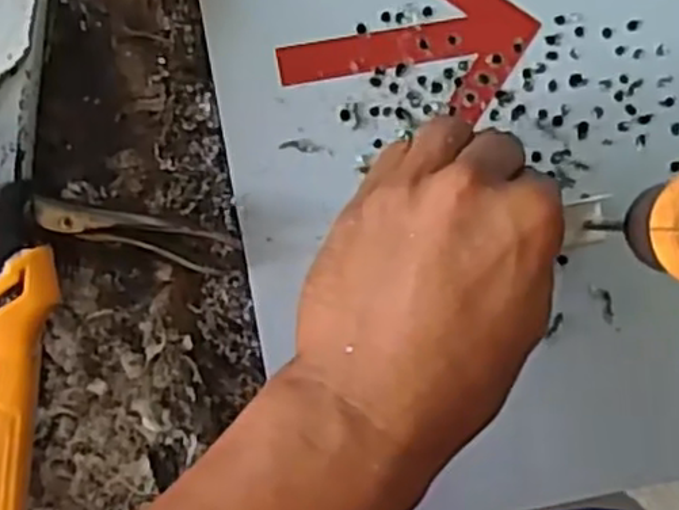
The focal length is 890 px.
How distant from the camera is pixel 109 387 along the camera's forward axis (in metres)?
0.332

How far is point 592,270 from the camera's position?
1.216 ft

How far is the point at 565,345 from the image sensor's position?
37.1 centimetres

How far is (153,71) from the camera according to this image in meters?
0.344

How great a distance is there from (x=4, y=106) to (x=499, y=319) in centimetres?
18.4

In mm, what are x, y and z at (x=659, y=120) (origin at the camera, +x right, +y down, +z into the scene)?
(130, -56, 379)

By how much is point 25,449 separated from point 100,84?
14.0cm

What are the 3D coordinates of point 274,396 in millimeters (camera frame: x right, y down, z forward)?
(-21, 44, 277)

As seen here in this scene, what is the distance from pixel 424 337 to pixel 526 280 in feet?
0.116

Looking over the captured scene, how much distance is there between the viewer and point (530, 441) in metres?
0.369

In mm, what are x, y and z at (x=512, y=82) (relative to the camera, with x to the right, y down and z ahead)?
(70, -72, 370)

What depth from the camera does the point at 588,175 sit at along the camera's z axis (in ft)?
1.224

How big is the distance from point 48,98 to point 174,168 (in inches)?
2.20

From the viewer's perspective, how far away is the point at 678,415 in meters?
0.369

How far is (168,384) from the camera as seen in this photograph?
337 mm

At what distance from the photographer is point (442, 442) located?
0.274 m

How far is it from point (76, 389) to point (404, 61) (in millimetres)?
184

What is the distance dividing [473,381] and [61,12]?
205 mm
